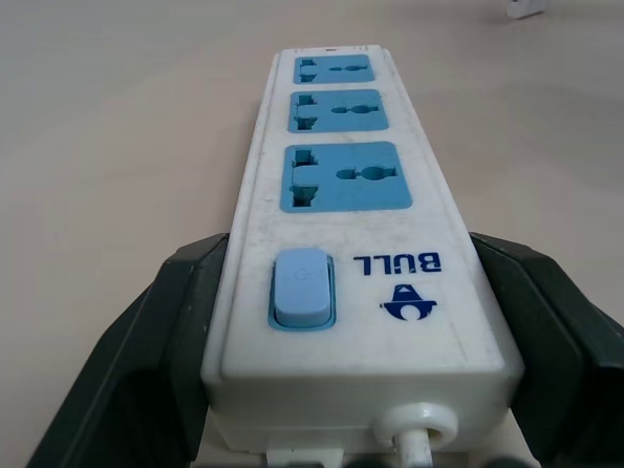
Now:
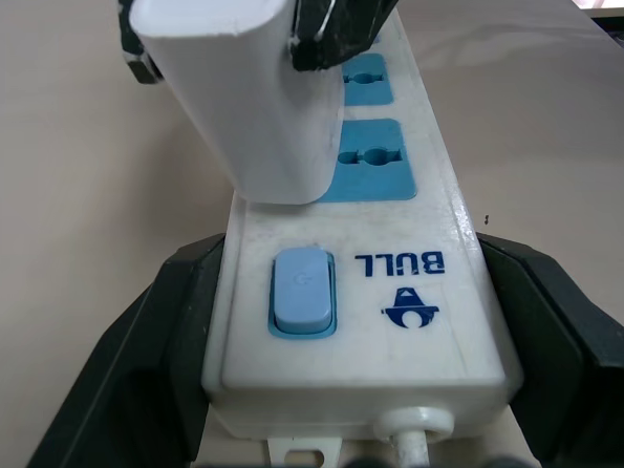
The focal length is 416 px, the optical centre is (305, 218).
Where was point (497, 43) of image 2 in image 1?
out of view
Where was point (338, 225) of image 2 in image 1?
moved
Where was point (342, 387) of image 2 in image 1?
moved
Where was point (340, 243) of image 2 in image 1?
moved
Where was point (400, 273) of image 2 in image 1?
moved
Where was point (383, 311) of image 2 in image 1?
moved
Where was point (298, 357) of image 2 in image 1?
moved
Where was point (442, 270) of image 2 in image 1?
moved
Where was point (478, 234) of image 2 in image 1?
on the gripper
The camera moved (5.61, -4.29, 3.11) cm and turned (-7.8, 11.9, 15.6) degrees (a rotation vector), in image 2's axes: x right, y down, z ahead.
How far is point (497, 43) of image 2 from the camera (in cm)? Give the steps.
Same point in image 1: out of view, so can't triangulate
Depth ~ 21.6 cm
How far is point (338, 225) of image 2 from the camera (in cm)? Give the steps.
Same point in image 1: it moved, so can't triangulate
Depth ~ 9.4 cm
